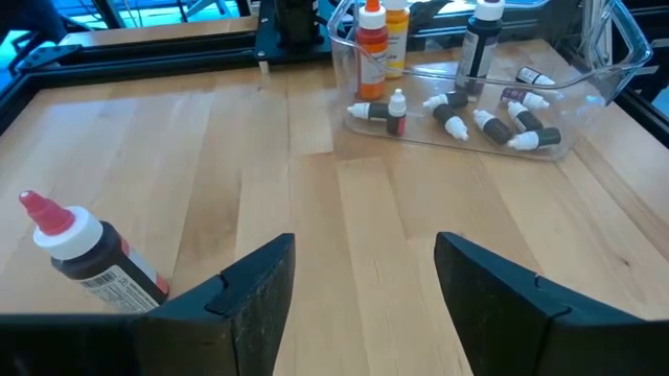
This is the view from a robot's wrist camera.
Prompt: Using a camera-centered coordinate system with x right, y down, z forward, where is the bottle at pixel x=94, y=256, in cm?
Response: [-13.1, 3.5, 18.1]

